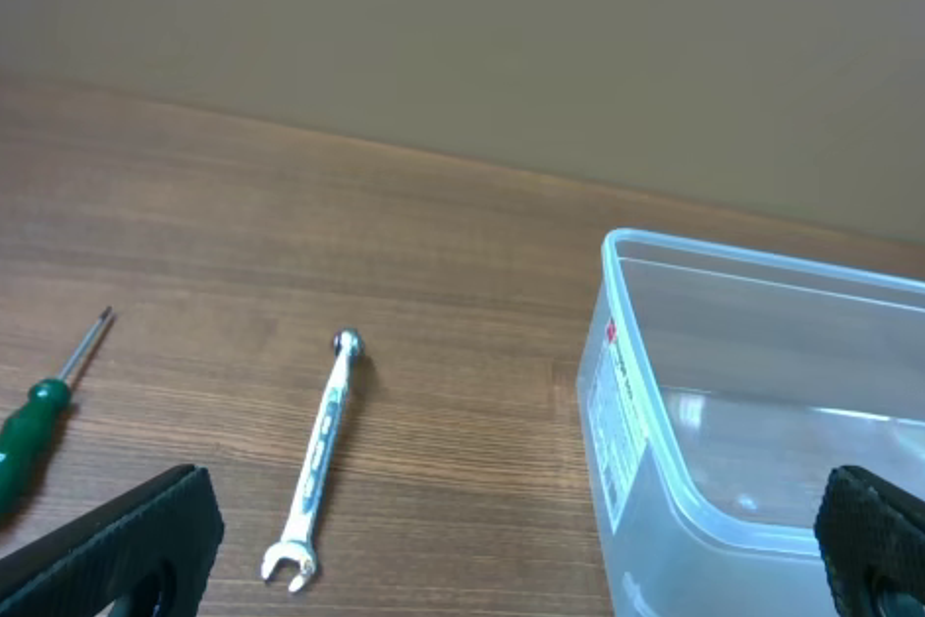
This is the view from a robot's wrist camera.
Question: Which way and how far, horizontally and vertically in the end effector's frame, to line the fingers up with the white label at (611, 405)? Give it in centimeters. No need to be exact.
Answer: Go 4 cm right and 10 cm down.

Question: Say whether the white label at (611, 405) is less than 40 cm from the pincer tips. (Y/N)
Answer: Y

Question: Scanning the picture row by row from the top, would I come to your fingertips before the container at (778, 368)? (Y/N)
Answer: N.

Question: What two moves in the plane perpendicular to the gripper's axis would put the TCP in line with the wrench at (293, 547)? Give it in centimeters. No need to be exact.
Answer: It's 9 cm left and 13 cm down in the gripper's frame.

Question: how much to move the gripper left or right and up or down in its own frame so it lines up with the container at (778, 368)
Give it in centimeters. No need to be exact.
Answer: Go 15 cm right and 15 cm down.

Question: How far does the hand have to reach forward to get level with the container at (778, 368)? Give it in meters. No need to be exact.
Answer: About 0.25 m along the axis.

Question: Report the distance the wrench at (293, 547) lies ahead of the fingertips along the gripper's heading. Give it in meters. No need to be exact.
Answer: Looks like 0.10 m.

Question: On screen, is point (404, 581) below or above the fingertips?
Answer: Point (404, 581) appears below the fingertips in the 2D image.

